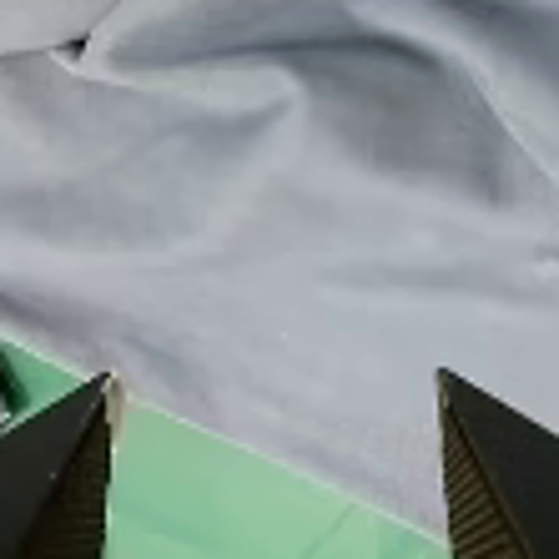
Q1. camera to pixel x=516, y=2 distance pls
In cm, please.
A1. roughly 26.0 cm

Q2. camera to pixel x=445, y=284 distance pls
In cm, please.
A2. roughly 29.7 cm

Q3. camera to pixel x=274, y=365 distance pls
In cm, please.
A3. roughly 33.6 cm

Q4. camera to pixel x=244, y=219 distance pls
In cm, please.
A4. roughly 32.1 cm

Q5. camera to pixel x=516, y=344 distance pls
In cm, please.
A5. roughly 29.7 cm

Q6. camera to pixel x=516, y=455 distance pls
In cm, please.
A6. roughly 13.6 cm

